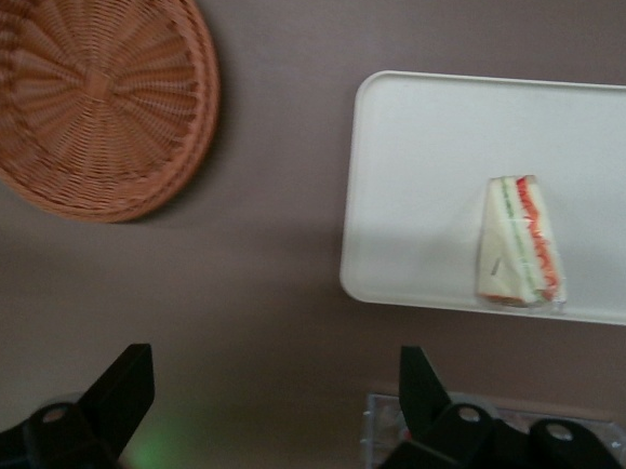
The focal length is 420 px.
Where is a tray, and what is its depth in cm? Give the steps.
Location: (434, 134)
Edges: (496, 313), (511, 80)
Apparent size = sqrt((511 - 496)**2 + (313 - 80)**2) = 233 px
Actual size ~ 26.8 cm
Distance = focal length * actual size / apparent size = 420 * 26.8 / 233 = 48.3 cm
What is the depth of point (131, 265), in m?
0.529
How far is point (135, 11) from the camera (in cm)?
44.6
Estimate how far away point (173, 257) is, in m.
0.521
